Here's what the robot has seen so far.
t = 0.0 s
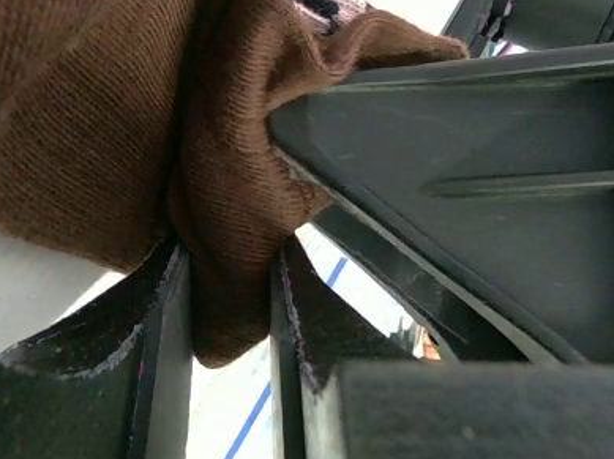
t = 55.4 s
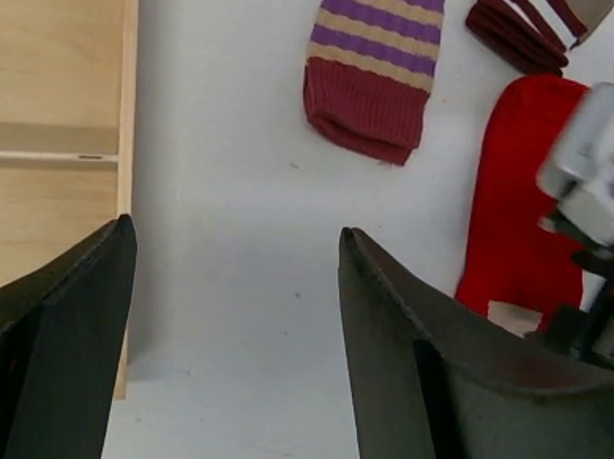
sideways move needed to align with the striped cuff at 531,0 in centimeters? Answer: right: 17.7 centimetres
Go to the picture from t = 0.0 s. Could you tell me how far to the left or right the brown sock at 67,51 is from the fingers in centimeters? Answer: left: 2.1 centimetres
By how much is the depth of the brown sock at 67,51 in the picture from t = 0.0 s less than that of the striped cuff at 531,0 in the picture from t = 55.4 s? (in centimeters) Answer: 31.1 centimetres
